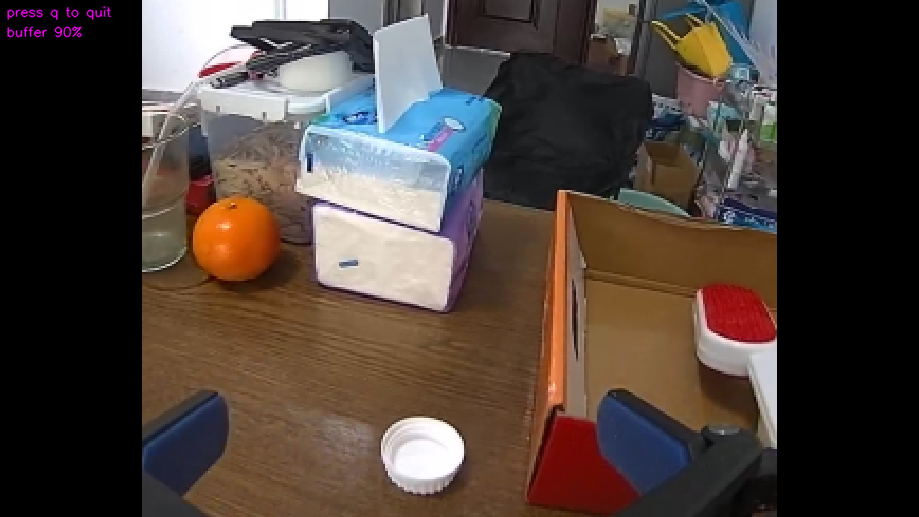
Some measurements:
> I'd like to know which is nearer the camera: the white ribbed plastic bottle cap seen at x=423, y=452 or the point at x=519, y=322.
The white ribbed plastic bottle cap seen at x=423, y=452
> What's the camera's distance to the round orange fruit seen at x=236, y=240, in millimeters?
381mm
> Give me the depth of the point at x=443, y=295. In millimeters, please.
394mm
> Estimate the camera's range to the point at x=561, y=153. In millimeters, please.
1617mm
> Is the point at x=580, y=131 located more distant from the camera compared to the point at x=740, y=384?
Yes
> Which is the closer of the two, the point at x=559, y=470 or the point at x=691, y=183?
The point at x=559, y=470
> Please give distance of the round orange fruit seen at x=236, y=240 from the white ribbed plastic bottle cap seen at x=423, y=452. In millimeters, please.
202mm
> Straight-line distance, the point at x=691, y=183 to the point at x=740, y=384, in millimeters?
1892mm
